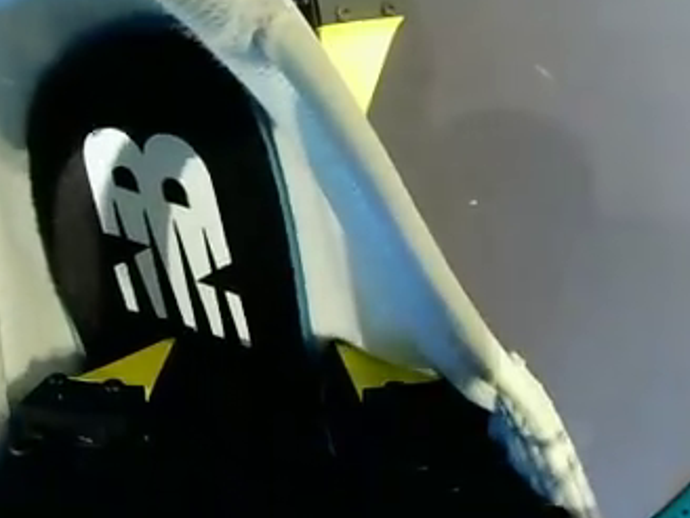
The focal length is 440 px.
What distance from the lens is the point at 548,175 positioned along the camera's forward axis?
0.159 metres

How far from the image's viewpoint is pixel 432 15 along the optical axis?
0.139m

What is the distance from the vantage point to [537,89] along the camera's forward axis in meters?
0.153

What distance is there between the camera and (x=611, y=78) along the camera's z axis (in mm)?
162

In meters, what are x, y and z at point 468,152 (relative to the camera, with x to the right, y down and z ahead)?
(0.044, -0.035, 0.149)

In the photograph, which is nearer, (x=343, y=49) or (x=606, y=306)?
(x=343, y=49)

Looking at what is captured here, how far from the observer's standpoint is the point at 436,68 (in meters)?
0.142

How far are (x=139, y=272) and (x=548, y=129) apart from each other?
0.153m

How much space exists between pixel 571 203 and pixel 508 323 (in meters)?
0.054

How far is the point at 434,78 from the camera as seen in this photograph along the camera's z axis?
142 mm

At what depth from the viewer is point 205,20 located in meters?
0.059

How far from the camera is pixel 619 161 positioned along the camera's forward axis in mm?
168

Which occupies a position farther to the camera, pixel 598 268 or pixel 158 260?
pixel 598 268

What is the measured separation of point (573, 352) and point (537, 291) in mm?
41

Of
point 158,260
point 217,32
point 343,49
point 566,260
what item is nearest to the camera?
point 217,32

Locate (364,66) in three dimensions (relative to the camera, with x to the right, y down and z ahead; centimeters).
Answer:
(0.6, -4.3, 9.3)

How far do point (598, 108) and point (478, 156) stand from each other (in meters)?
0.069
